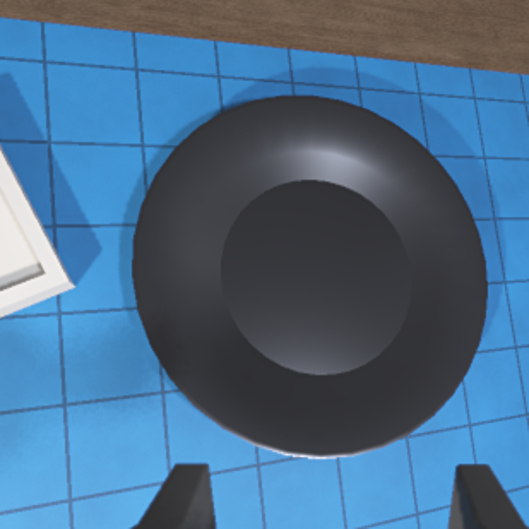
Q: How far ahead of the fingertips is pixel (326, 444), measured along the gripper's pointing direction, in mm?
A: About 145 millimeters
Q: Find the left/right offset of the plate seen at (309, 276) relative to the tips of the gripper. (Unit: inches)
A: Left: 0.6 inches
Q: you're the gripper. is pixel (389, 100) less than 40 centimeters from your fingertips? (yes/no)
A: Yes
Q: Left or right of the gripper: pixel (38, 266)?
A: Left
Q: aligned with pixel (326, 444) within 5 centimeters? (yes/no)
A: No
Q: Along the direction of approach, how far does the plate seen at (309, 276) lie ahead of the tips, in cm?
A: About 21.2 centimeters
